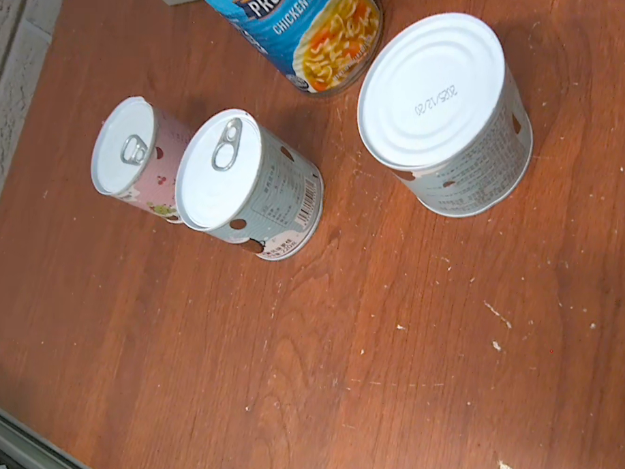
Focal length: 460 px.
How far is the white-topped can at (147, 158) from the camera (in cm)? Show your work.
Actual size ≈ 6.9 cm
Edge pixels: (129, 203), (166, 113)
Size in the image = √((166 - 129)² + (203 - 113)²) = 97 px
Depth = focal length × actual size / size in the image = 460 × 6.9 / 97 = 32.7 cm
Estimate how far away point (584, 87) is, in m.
0.245
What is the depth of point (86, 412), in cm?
40.3
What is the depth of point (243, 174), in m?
0.273
